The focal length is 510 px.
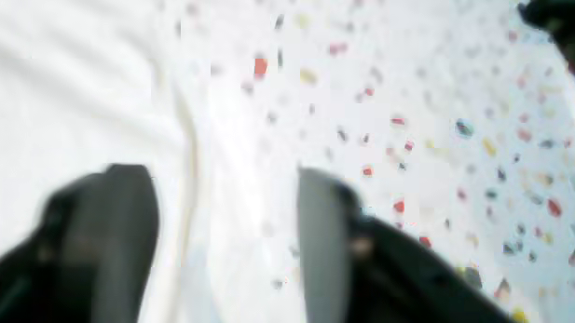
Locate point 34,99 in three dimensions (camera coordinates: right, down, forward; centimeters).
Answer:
(-11.3, -2.8, 21.8)

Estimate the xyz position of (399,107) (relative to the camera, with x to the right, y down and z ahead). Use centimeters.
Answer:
(7.2, -3.5, 36.3)

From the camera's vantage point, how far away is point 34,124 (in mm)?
213

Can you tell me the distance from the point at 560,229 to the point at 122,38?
31.8 centimetres

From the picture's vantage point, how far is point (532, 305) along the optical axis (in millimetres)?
327

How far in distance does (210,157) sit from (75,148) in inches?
2.60

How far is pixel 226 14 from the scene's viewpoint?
316mm

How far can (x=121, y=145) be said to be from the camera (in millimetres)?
231

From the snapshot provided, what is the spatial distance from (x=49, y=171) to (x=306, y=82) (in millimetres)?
170

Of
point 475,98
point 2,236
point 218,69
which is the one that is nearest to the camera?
point 2,236

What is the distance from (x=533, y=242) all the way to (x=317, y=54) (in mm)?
189

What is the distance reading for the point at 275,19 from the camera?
1.114 ft

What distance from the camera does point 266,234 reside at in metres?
0.249

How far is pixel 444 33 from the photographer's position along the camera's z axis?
1.447 feet

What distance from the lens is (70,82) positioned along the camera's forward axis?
23.2 cm

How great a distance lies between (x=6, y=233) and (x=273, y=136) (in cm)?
14.9

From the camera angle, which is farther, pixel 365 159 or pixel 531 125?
pixel 531 125

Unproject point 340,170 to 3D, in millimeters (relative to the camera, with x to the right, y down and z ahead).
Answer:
(29, 6, 301)

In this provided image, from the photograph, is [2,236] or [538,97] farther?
[538,97]

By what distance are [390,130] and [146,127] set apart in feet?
0.549

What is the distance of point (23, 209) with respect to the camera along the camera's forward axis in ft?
0.628

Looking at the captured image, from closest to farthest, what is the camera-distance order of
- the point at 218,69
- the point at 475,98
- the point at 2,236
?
1. the point at 2,236
2. the point at 218,69
3. the point at 475,98
